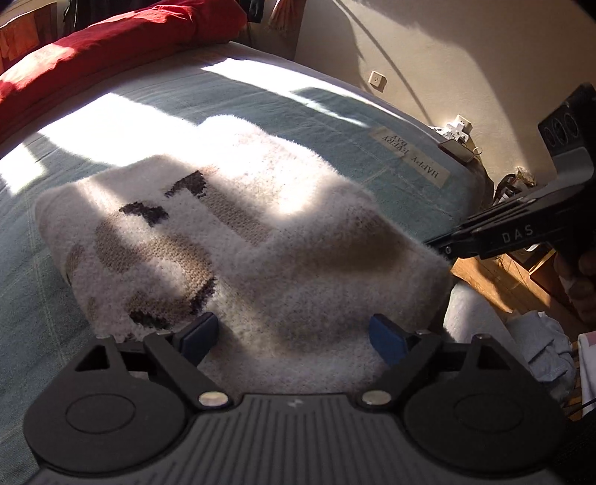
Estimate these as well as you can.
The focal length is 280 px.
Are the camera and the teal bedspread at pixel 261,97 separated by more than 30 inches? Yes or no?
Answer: No
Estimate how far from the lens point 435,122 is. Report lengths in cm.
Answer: About 132.2 centimeters
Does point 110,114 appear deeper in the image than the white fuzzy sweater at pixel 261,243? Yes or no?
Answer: Yes
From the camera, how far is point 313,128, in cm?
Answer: About 43.5 centimeters
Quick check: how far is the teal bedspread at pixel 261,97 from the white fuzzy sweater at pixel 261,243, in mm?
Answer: About 436 millimeters
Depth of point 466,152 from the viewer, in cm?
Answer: About 55.6 centimeters
